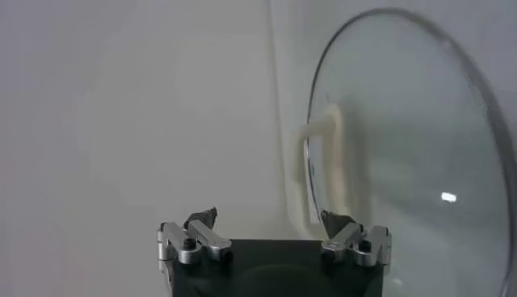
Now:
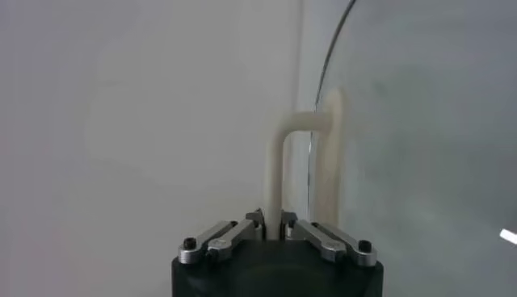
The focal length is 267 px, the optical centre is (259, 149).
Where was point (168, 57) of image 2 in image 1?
[158, 103]
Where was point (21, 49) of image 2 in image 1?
[34, 115]
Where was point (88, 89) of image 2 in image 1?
[91, 141]
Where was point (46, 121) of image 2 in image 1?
[56, 174]
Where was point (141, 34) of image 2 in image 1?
[133, 87]
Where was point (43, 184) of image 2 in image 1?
[55, 234]
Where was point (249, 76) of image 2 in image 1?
[230, 108]
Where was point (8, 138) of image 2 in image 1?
[24, 194]
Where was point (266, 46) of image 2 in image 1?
[241, 80]
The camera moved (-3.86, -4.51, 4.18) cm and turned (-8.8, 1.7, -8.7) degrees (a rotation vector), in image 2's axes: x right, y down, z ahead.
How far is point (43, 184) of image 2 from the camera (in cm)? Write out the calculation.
Same point in image 1: (55, 234)
Lens distortion: small
Without the rotation = (55, 234) rotated by (8.8, -1.7, 8.7) degrees = (41, 160)
Shift in y = 160 - 184 = -24 px
Pixels from centre = 160 - 149 = 11 px
Depth = (focal length * move down - pixels from centre * move ahead) / shift = (267 * (-4.51) - 11 * 4.18) / (-24) = (-1204.17 - 45.98) / (-24) = -1250.15 / (-24) = 52.1 cm
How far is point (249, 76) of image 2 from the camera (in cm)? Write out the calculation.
Same point in image 1: (230, 108)
Lens distortion: small
Without the rotation = (230, 108) rotated by (8.8, -1.7, 8.7) degrees = (231, 60)
Shift in x = 231 - 249 = -18 px
Pixels from centre = 231 - 259 = -28 px
Depth = (focal length * move right - pixels from centre * move ahead) / shift = (267 * (-3.86) - (-28) * 4.18) / (-18) = (-1030.62 - (-117.04)) / (-18) = -913.58 / (-18) = 50.8 cm
